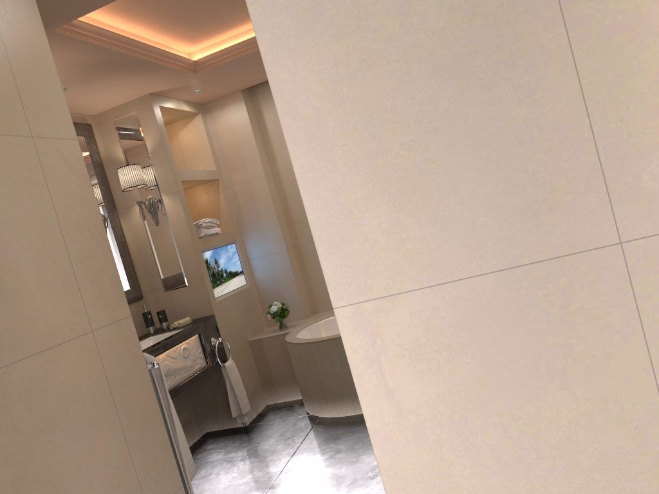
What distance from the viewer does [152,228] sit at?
418 centimetres

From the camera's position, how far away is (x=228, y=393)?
12.9 feet

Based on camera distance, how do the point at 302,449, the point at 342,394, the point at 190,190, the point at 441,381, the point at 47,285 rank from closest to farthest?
the point at 441,381 < the point at 47,285 < the point at 302,449 < the point at 342,394 < the point at 190,190

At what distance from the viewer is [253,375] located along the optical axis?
4.45 metres

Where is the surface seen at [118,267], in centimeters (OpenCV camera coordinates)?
(-148, 14, 401)

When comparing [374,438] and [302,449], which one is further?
[302,449]

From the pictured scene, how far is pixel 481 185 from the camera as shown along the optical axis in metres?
0.84

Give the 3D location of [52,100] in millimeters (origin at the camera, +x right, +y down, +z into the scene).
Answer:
(-919, -486, 1893)

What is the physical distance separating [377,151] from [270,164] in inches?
159

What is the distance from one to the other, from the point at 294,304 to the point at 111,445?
304 cm

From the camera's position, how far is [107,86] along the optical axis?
12.0ft

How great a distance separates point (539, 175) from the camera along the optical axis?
0.81 metres

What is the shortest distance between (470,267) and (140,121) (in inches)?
146

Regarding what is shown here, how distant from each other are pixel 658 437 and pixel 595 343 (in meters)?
0.16

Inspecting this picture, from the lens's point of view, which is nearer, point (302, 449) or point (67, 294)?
point (67, 294)

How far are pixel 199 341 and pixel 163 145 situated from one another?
1416mm

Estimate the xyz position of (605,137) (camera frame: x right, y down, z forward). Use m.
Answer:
(0.38, -0.15, 0.78)

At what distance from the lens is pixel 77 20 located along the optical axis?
9.15 feet

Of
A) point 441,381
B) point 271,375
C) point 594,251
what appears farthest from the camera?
point 271,375

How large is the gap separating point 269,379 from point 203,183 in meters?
1.69

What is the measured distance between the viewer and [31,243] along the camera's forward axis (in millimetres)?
1664

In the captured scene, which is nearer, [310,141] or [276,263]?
[310,141]

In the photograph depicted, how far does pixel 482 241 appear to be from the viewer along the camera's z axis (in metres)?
0.85
